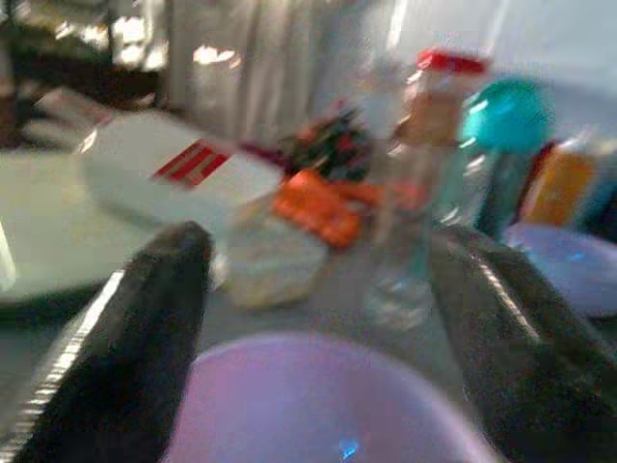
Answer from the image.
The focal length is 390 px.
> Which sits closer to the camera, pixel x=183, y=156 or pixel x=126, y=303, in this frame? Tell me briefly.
Pixel x=126, y=303, it seems.
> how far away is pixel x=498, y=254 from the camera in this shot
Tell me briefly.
Its depth is about 0.074 metres.
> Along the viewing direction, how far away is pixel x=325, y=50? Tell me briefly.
About 0.850 metres from the camera.
